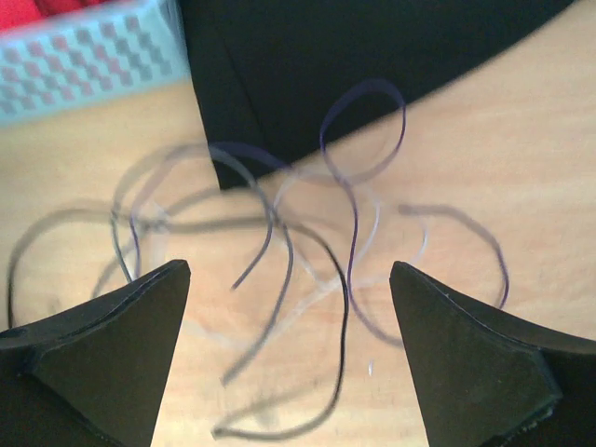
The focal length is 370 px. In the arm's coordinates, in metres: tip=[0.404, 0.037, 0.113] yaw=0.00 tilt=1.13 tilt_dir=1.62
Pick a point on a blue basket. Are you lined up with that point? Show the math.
Blue basket: at (116, 48)
Going straight down, the gripper lands at: (310, 289)
Error right in the image ≈ -0.111 m
Error up in the image ≈ 0.143 m
Image right, in the arm's axes = (cos(yaw), sin(yaw)) = (cos(0.00), sin(0.00)) = (1.000, 0.000)
Image up, in the arm's axes = (-sin(yaw), cos(yaw)) = (0.000, 1.000)
Move = error right * image right + error up * image up = -0.111 * (1.000, 0.000) + 0.143 * (0.000, 1.000) = (-0.111, 0.143) m
Target = tip + move = (0.404, 0.037) + (-0.111, 0.143) = (0.293, 0.180) m
Distance to move = sqrt((-0.111)^2 + 0.143^2) = 0.181 m
Lined up (within 0.02 m)? 0.181 >= 0.02, so no
